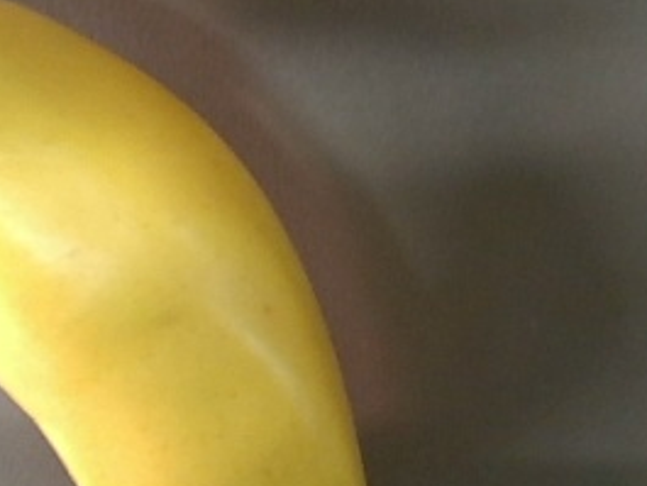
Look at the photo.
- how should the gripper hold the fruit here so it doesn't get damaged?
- close on it gently around the middle with light force, since it bruises easily.
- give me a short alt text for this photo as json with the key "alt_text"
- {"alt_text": "close-up of part of a curved yellow banana against a blurry grey-brown background"}
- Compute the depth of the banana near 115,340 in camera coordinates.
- 0.101 m.
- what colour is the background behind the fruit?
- it's a dull, dark grey-brown.
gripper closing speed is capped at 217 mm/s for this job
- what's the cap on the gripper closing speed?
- 217 mm/s
